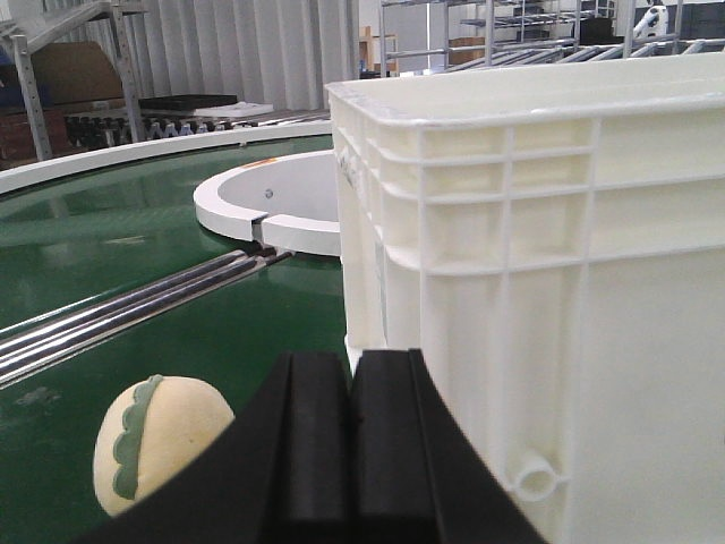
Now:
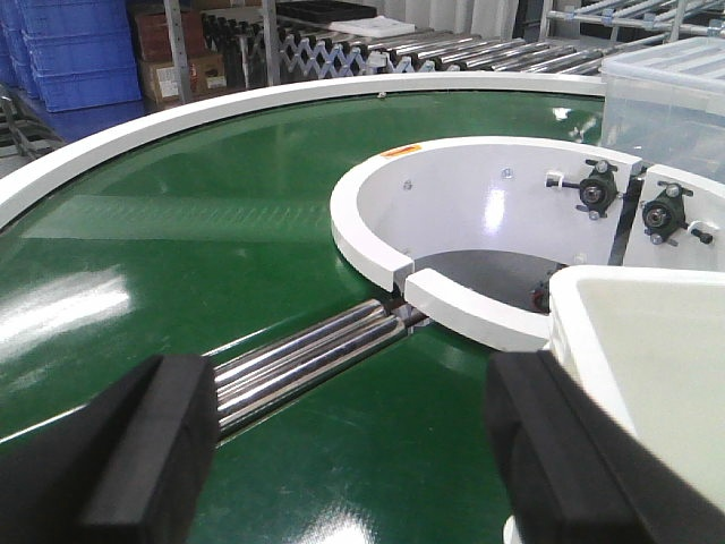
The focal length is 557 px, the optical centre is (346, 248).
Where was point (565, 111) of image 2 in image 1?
hidden
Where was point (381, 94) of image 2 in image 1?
[242, 144]
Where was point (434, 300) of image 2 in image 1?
[290, 231]
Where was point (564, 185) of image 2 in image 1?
hidden
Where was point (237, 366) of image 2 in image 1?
[108, 303]
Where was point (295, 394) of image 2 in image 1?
[164, 309]
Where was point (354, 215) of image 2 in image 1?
[215, 198]
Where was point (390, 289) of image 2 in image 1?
[250, 239]
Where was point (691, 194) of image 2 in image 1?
hidden
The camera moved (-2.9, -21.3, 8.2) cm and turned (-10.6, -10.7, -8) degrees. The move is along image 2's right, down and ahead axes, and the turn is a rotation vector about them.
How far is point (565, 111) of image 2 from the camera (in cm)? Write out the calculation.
Match in image 1: hidden, so can't triangulate
Estimated depth ≈ 134.4 cm
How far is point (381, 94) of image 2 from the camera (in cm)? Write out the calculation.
Match in image 1: (242, 144)
Lens distortion: small
Corrected for the turn = (242, 144) rotated by (10.6, 10.7, 8) degrees = (368, 28)
Disparity in y = 28 − 94 = -66 px
Pixels from centre = 28 − 248 = -220 px
Depth = (focal length × move down − pixels from centre × move ahead) ÷ disparity = (557 × (-21.3) − (-220) × 8.2) ÷ (-66) = (-11864.1 − (-1804)) ÷ (-66) = -10060.1 ÷ (-66) = 152.4 cm
